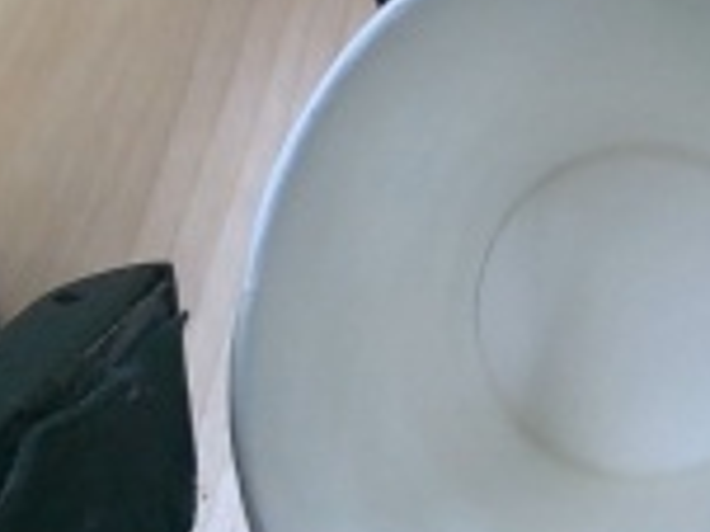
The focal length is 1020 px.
<question>So how far away from us is point (152, 388) in this picture in millimeters?</question>
<answer>Looks like 97 mm.</answer>
<question>Report the depth value at point (39, 195). Measure in millimeters.</question>
<answer>Looks like 281 mm.</answer>
<question>What is the depth value of point (289, 58) in millimeters?</question>
<answer>That's 290 mm.</answer>
